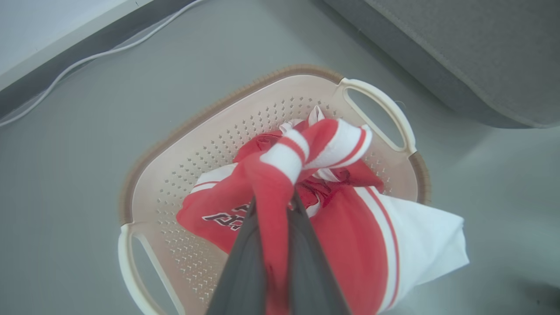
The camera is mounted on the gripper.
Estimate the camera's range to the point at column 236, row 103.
25.8 cm.
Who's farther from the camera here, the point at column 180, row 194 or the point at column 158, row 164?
The point at column 180, row 194.
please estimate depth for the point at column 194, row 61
45.3 cm.
